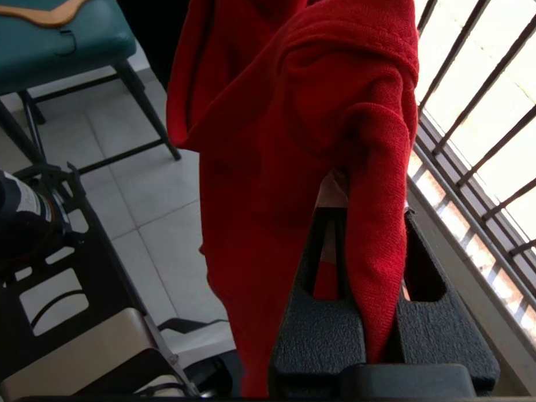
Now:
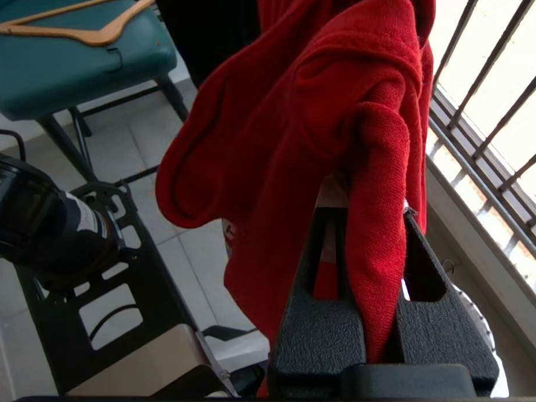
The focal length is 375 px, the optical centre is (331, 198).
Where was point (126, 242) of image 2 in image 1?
[72, 226]
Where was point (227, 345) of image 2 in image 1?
[187, 338]
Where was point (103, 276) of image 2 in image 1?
[47, 260]
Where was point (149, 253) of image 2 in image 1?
[98, 237]
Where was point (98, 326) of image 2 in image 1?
[41, 313]
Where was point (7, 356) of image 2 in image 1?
out of view
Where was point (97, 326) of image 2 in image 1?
[40, 313]
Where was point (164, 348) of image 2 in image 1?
[110, 333]
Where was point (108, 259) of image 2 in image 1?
[52, 243]
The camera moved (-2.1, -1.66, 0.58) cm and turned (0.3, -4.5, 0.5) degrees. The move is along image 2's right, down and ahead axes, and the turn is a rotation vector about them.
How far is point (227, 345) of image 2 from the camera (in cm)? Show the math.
Match in image 1: (187, 338)
Lens distortion: small
Corrected for the turn = (187, 338) rotated by (-0.3, 4.5, -0.5) degrees = (221, 338)
Shift in y = 338 - 345 = -7 px, too small to triangulate
Depth by eye ≈ 99.9 cm
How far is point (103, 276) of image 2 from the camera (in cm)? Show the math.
Match in image 1: (47, 260)
Lens distortion: too large to triangulate
Depth by eye ≈ 46.7 cm
